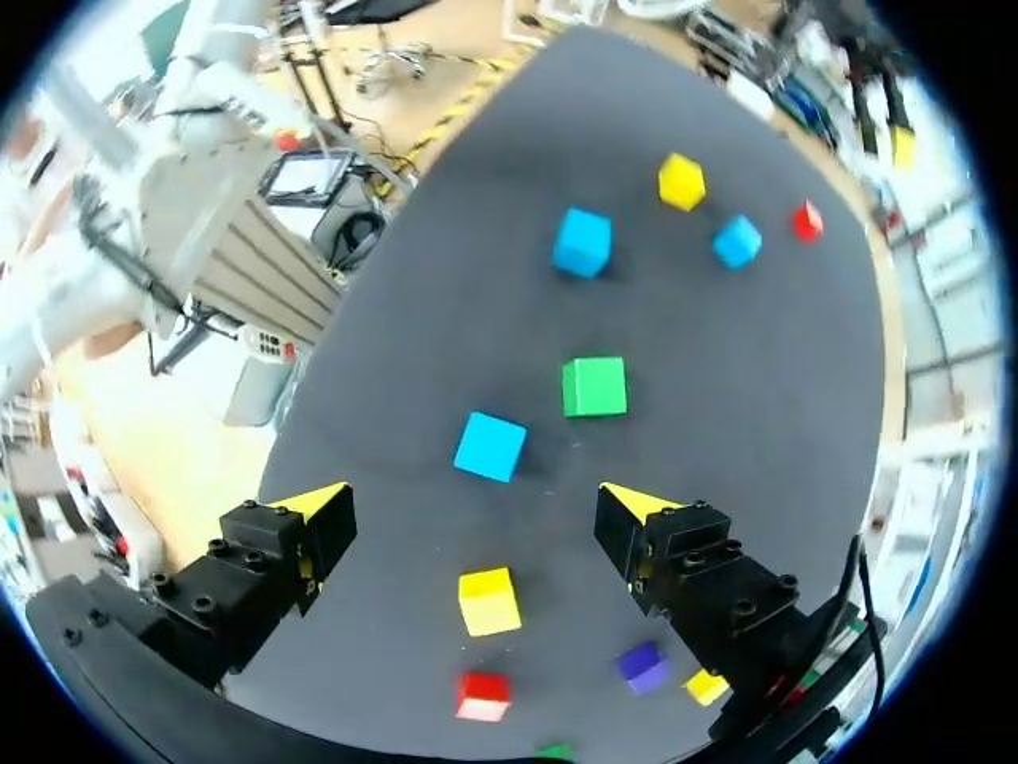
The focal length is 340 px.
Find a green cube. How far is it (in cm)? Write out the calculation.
Location: (595, 385)
Opposite edges: (593, 356), (596, 415)
Span in the image = sqrt((596 - 593)**2 + (415 - 356)**2) = 59 px
True span ~ 3.1 cm
Distance = focal length * true span / span in the image = 340 * 3.1 / 59 = 17.9 cm
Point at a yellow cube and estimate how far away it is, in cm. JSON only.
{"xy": [489, 602], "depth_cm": 15.1}
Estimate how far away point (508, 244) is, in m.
0.21
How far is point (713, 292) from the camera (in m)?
0.21
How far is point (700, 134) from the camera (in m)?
0.24
